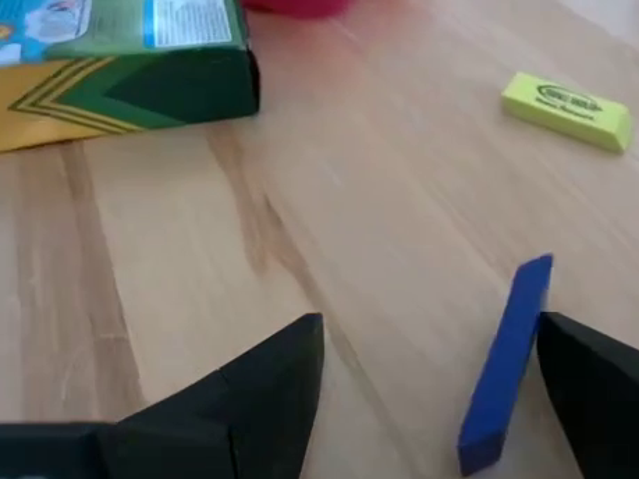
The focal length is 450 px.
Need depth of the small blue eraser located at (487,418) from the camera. 8.7 cm.
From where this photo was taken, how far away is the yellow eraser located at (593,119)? 16.3 cm.
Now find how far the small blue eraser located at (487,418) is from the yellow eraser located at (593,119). 12.4 cm.
